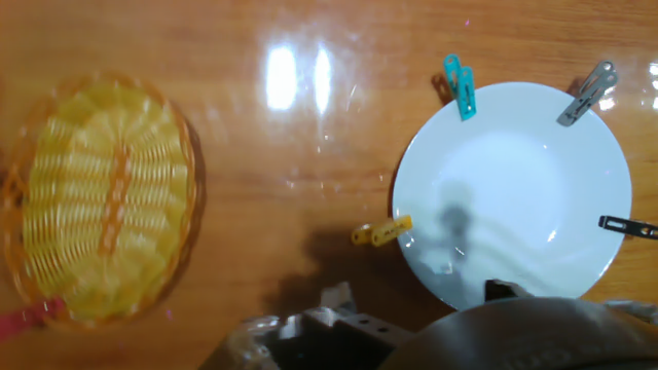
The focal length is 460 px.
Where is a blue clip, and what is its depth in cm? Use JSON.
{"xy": [463, 86], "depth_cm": 36.1}
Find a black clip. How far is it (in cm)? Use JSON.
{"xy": [638, 229], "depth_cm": 39.2}
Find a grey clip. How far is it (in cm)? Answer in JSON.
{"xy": [601, 78], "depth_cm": 36.2}
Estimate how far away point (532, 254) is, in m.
0.421
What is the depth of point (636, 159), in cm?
42.9
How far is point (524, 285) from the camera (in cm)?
41.6
